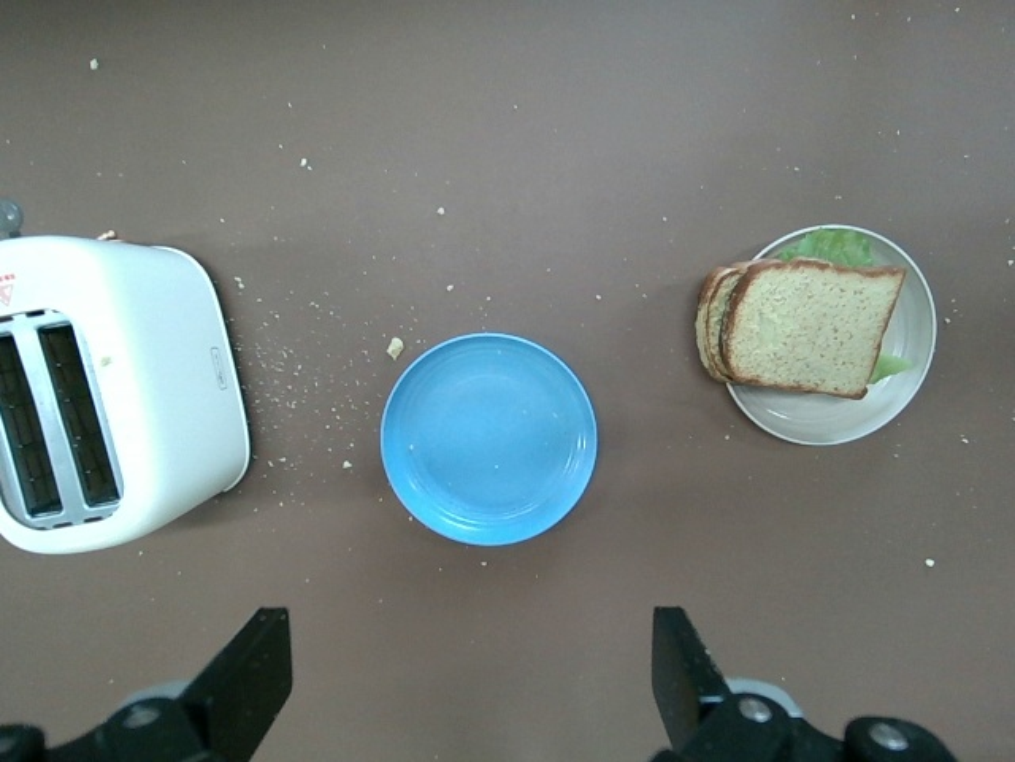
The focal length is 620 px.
(1) Does the blue plate at pixel <487, 427> measure wider than 30 cm across? Format: JSON
Solution: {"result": false}
(2) Which object has the greater depth, the bread slice at pixel <804, 321> or the blue plate at pixel <487, 427>? Format: JSON
Solution: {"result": "blue plate"}
